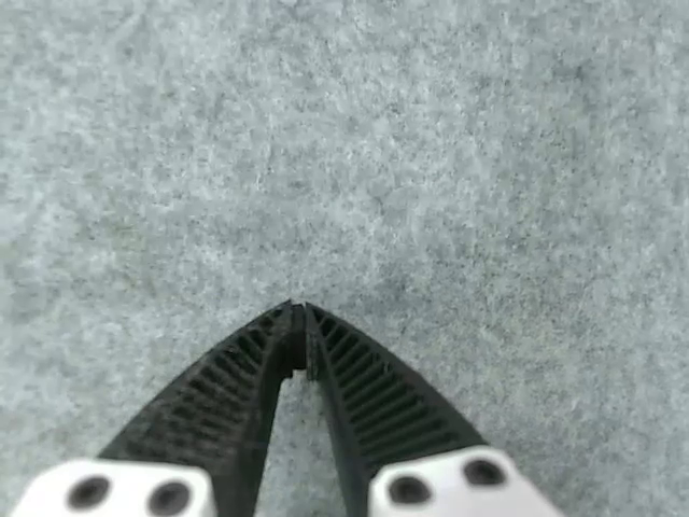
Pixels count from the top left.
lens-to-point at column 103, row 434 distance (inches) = 5.2
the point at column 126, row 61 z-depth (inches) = 5.5
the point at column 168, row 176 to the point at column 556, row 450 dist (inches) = 5.4
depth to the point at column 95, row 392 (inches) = 5.3
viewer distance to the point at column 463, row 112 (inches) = 5.8
